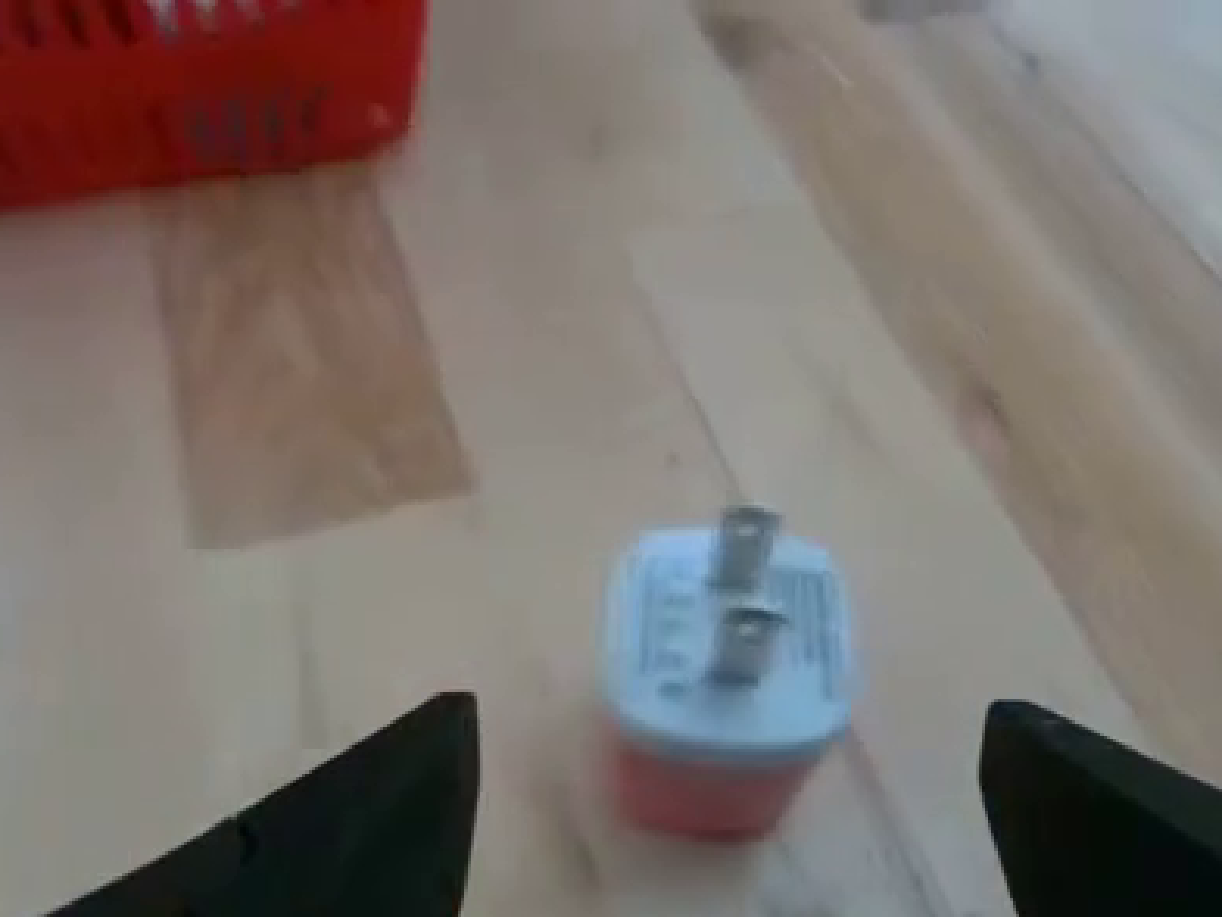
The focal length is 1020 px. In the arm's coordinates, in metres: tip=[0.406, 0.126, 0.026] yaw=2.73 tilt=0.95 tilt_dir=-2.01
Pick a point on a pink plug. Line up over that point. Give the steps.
Pink plug: at (721, 678)
Spot straight below the gripper: (733, 763)
Gap right in the image: about -0.001 m
Gap up in the image: about 0.009 m
Image right, in the arm's axes = (cos(yaw), sin(yaw)) = (cos(2.73), sin(2.73)) = (-0.916, 0.400)
Image up, in the arm's axes = (-sin(yaw), cos(yaw)) = (-0.400, -0.916)
Move = gap right * image right + gap up * image up = -0.001 * (-0.916, 0.400) + 0.009 * (-0.400, -0.916) = (-0.003, -0.009) m
Goal = tip + move = (0.406, 0.126) + (-0.003, -0.009) = (0.403, 0.117) m
Distance to move = sqrt((-0.003)^2 + (-0.009)^2) = 0.009 m
Lined up already (within 0.02 m)? 0.009 < 0.02, so yes
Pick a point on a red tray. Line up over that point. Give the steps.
Red tray: at (20, 113)
Spot straight below the gripper: (733, 763)
Gap right in the image: about -0.119 m
Gap up in the image: about 0.118 m
Image right, in the arm's axes = (cos(yaw), sin(yaw)) = (cos(2.73), sin(2.73)) = (-0.916, 0.400)
Image up, in the arm's axes = (-sin(yaw), cos(yaw)) = (-0.400, -0.916)
Move = gap right * image right + gap up * image up = -0.119 * (-0.916, 0.400) + 0.118 * (-0.400, -0.916) = (0.062, -0.156) m
Goal = tip + move = (0.406, 0.126) + (0.062, -0.156) = (0.468, -0.030) m
Distance to move = sqrt(0.062^2 + (-0.156)^2) = 0.168 m
Lined up already (within 0.02 m)? 0.168 >= 0.02, so no
